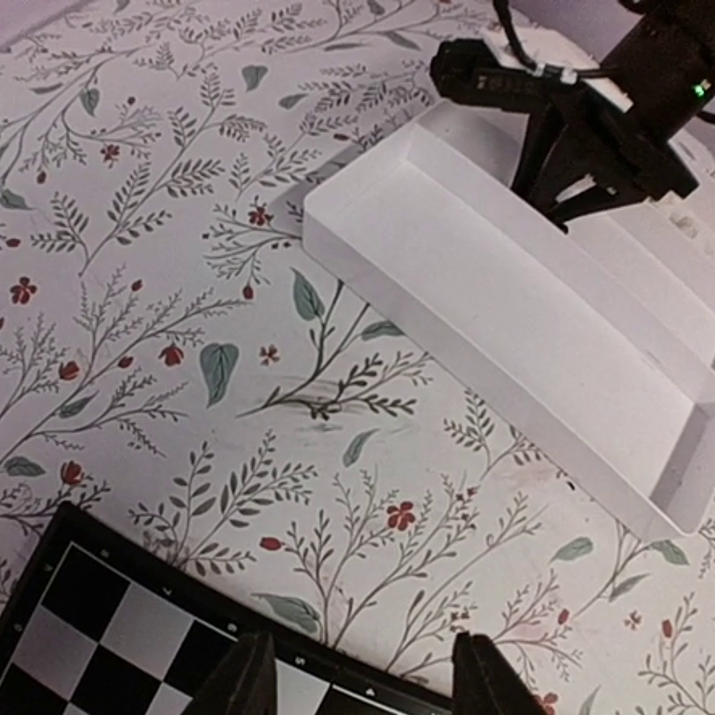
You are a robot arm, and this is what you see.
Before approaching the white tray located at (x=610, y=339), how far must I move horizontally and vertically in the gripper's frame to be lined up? right 14.8 centimetres, down 2.4 centimetres
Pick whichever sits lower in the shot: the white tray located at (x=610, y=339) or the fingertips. the fingertips
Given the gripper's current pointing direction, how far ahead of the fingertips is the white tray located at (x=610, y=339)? around 22.8 centimetres
